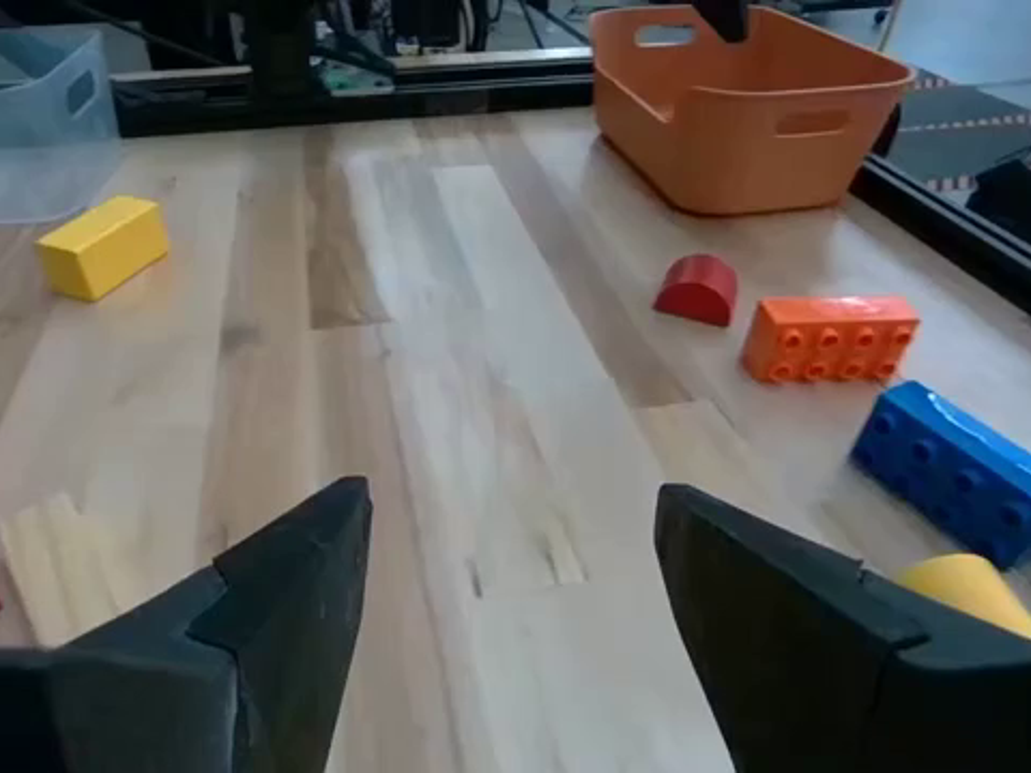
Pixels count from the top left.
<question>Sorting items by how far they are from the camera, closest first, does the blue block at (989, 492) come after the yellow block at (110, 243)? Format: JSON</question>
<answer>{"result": "no"}</answer>
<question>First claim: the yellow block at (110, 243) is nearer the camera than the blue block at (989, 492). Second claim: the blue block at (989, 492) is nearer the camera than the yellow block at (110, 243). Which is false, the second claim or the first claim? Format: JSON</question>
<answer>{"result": "the first claim"}</answer>
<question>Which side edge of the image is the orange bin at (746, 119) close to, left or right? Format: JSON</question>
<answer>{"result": "right"}</answer>
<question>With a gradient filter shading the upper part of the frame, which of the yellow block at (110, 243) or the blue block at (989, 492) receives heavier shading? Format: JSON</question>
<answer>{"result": "the yellow block"}</answer>
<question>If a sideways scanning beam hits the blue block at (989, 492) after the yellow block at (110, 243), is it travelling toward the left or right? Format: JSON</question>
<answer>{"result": "right"}</answer>
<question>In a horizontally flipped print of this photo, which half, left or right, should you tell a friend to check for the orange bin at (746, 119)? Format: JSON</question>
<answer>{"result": "left"}</answer>
